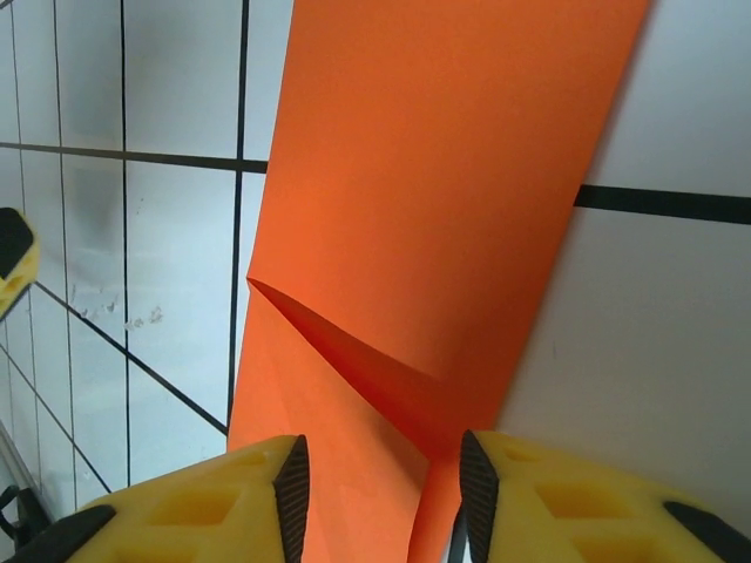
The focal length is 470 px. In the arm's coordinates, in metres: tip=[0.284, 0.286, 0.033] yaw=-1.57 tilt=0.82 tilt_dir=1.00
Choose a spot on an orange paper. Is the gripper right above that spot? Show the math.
Orange paper: pixel (439, 122)
Spot straight below the gripper: (445, 428)
Offset right in the picture ~ 0.001 m
Offset up in the picture ~ 0.070 m
Picture right, in the arm's axes = (cos(yaw), sin(yaw)) = (cos(-1.57), sin(-1.57)) = (0.001, -1.000)
Picture up, in the arm's axes = (-sin(yaw), cos(yaw)) = (1.000, 0.001)
Move = offset right * picture right + offset up * picture up = 0.001 * (0.001, -1.000) + 0.070 * (1.000, 0.001) = (0.070, -0.001) m
Goal = tip + move = (0.284, 0.286) + (0.070, -0.001) = (0.354, 0.285) m
Length of the move = sqrt(0.070**2 + (-0.001)**2) = 0.070 m
Lined up (within 0.02 m)? 0.070 >= 0.02, so no
